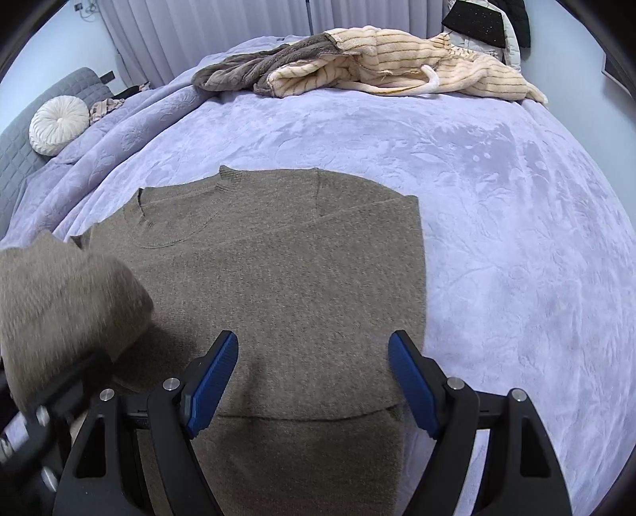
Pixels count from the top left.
The camera's distance to point (424, 224) is greater than its distance to point (468, 375) by 2.4 in.
Of point (263, 181) and point (436, 282), the more remote from the camera is point (263, 181).
The distance of point (263, 181) from point (371, 268) is about 5.3 in.
